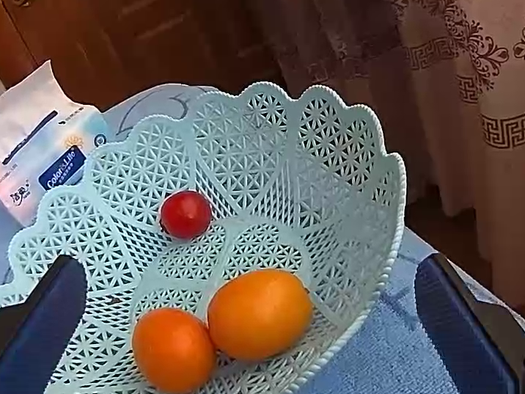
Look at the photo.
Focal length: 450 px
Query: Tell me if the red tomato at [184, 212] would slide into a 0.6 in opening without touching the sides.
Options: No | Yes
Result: No
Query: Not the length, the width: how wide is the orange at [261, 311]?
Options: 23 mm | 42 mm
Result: 42 mm
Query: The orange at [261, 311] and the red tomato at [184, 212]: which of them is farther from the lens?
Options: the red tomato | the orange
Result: the red tomato
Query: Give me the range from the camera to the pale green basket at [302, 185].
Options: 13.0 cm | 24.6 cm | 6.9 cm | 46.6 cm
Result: 24.6 cm
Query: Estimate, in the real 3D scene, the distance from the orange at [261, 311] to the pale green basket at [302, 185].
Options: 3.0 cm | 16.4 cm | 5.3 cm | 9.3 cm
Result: 9.3 cm
